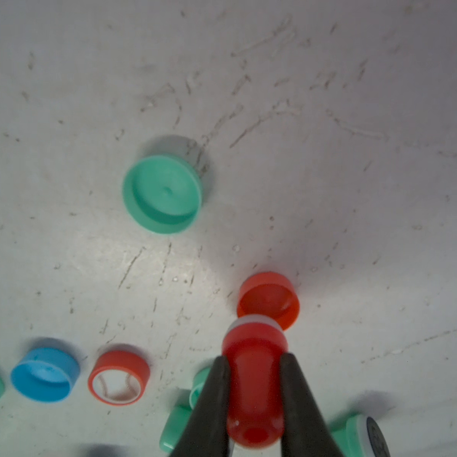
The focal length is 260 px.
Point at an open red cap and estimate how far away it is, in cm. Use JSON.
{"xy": [270, 300], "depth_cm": 10.9}
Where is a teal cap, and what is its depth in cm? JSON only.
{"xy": [162, 194], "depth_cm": 9.3}
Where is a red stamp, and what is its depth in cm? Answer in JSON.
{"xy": [253, 391], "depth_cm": 8.1}
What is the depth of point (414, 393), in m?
0.146
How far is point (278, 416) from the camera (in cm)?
7.9
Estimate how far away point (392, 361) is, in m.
0.135
